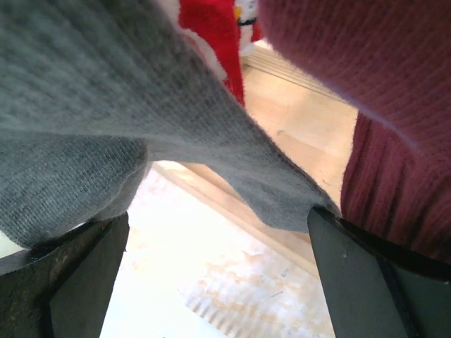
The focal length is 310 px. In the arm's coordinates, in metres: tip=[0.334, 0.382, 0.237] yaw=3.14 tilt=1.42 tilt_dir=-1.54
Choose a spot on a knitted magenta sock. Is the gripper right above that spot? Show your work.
Knitted magenta sock: at (421, 59)
Where the gripper would land: (219, 213)
Error right in the image ~ 0.061 m
Error up in the image ~ -0.008 m (measured in the arm's xy plane; from this camera angle, the point appears above the landing spot)
Image right, in the arm's axes = (cos(yaw), sin(yaw)) = (cos(3.14), sin(3.14)) = (-1.000, 0.002)
Image up, in the arm's axes = (-sin(yaw), cos(yaw)) = (-0.002, -1.000)
Move = error right * image right + error up * image up = 0.061 * (-1.000, 0.002) + (-0.008) * (-0.002, -1.000) = (-0.061, 0.008) m
New position = tip + move = (0.334, 0.382) + (-0.061, 0.008) = (0.273, 0.390) m
Length of the move = sqrt((-0.061)**2 + 0.008**2) = 0.062 m
Lined up (within 0.02 m)? 0.062 >= 0.02, so no
